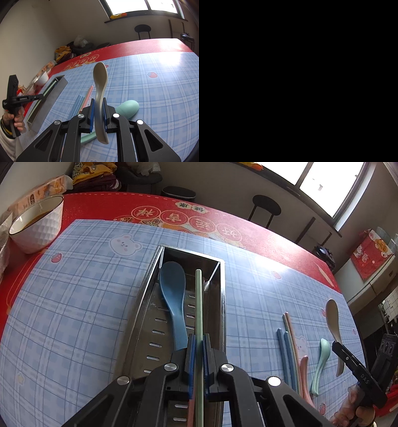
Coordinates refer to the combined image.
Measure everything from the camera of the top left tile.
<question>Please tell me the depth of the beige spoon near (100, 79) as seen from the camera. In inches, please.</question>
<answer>5.3 in</answer>
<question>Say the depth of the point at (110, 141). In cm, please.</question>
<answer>10.8 cm</answer>
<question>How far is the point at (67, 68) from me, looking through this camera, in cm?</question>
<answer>50.3 cm</answer>
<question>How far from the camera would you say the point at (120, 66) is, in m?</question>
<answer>0.257 m</answer>
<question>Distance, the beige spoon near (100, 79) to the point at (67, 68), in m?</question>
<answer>0.438 m</answer>
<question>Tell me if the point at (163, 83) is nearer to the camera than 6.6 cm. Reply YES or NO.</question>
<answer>NO</answer>
